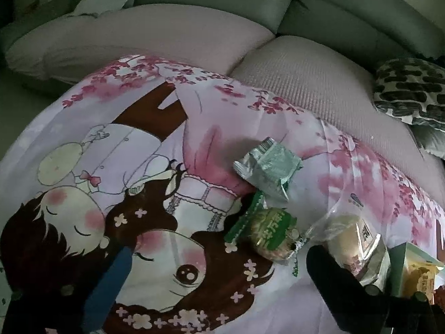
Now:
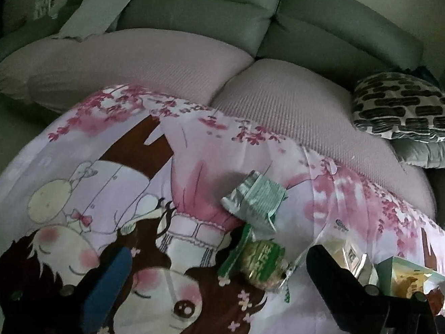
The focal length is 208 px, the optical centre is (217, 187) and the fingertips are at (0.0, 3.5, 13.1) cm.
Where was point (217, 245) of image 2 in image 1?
[226, 210]
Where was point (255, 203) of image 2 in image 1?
[267, 169]
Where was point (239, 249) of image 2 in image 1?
[249, 215]
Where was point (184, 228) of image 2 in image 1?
[193, 190]
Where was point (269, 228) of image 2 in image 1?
[281, 196]
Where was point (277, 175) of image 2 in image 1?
[293, 145]
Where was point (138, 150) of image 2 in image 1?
[152, 114]
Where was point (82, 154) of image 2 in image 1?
[94, 119]
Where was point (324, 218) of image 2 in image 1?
[339, 193]
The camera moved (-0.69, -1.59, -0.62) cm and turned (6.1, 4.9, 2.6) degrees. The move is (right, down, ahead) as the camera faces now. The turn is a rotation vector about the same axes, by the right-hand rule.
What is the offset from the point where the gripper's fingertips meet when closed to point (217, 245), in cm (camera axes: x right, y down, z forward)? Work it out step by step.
Match in image 1: (226, 210)
Lens distortion: too large to triangulate
Depth by eye ≈ 21.3 cm
Right of the camera ≈ 0.0 cm
Down from the camera ≈ 6.1 cm
From the fingertips = (right, down, depth) - fingertips = (0.0, 6.1, 21.3) - (0.0, 3.5, 13.1) = (0.0, 2.6, 8.2) cm
If I closed now, would that point be between the fingertips? no
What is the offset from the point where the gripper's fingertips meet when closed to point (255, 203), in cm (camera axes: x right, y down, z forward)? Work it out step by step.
Match in image 1: (267, 169)
Lens distortion: too large to triangulate
Depth by eye ≈ 21.9 cm
Right of the camera = (x - centre x) × depth / focal length = (255 - 217) × 21.9 / 208 = 4.0 cm
Down from the camera = (y - centre y) × depth / focal length = (203 - 187) × 21.9 / 208 = 1.7 cm
From the fingertips = (right, down, depth) - fingertips = (4.0, 1.7, 21.9) - (0.0, 3.5, 13.1) = (4.0, -1.8, 8.8) cm
If I closed now, would that point be between the fingertips? no
